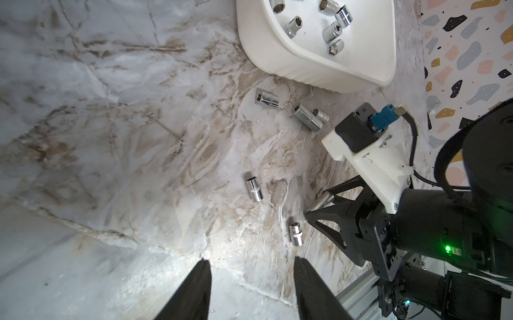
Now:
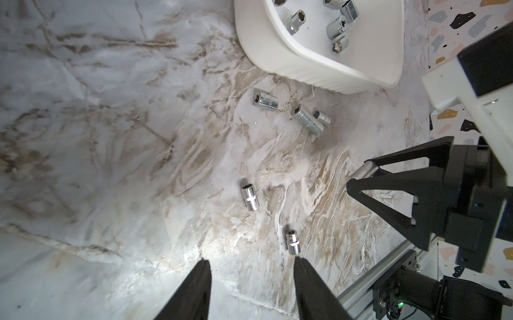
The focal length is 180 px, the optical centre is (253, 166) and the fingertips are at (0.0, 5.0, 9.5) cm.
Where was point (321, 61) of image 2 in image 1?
[317, 60]
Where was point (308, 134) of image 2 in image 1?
[308, 131]
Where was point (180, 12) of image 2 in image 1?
[189, 21]
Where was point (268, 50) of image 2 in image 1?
[268, 53]
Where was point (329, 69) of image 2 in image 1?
[325, 68]
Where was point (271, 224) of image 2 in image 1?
[274, 216]
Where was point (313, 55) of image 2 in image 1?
[311, 56]
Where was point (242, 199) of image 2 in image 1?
[247, 191]
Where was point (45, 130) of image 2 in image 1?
[71, 124]
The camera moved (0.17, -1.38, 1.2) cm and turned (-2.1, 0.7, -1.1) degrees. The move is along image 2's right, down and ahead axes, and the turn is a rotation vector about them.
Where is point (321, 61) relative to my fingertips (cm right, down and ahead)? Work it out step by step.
In image 1: (317, 60)
Lens distortion: small
Without the rotation = (317, 60) rotated by (2.1, -0.7, 1.1) degrees = (318, 53)
Disparity in y = 53 − 61 = -8 px, too small to triangulate
Estimated depth ≈ 15.8 cm
Right of the camera ≈ 5.9 cm
Down from the camera ≈ -8.7 cm
From the fingertips = (right, down, depth) − fingertips = (5.9, -8.7, 15.8) − (0.0, 5.0, 9.5) = (5.9, -13.7, 6.3) cm
Between the fingers? no
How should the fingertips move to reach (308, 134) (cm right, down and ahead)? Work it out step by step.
In image 1: (308, 131)
Lens distortion: small
Without the rotation = (308, 131) rotated by (2.1, -0.7, 1.1) degrees = (307, 125)
Disparity in y = 125 − 134 = -9 px, too small to triangulate
Estimated depth ≈ 24.7 cm
Right of the camera ≈ 7.5 cm
Down from the camera ≈ -4.0 cm
From the fingertips = (right, down, depth) − fingertips = (7.5, -4.0, 24.7) − (0.0, 5.0, 9.5) = (7.5, -9.0, 15.2) cm
Between the fingers? no
